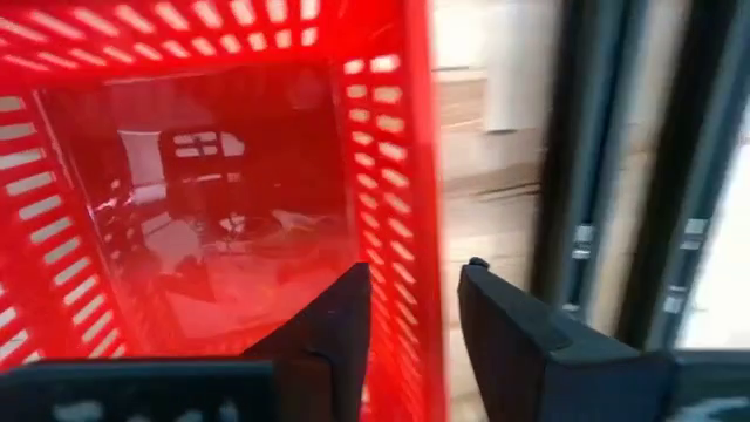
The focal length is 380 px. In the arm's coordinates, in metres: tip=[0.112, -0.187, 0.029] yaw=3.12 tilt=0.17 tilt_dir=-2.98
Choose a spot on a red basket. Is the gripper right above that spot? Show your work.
Red basket: at (217, 122)
Spot straight below the gripper: (418, 276)
Error right in the image: about -0.057 m
Error up in the image: about 0.041 m
Image right, in the arm's axes = (cos(yaw), sin(yaw)) = (cos(3.12), sin(3.12)) = (-1.000, 0.022)
Image up, in the arm's axes = (-sin(yaw), cos(yaw)) = (-0.022, -1.000)
Move = error right * image right + error up * image up = -0.057 * (-1.000, 0.022) + 0.041 * (-0.022, -1.000) = (0.056, -0.042) m
Target = tip + move = (0.112, -0.187) + (0.056, -0.042) = (0.168, -0.229) m
Distance to move = sqrt(0.056^2 + (-0.042)^2) = 0.070 m
Lined up (within 0.02 m)? 0.070 >= 0.02, so no
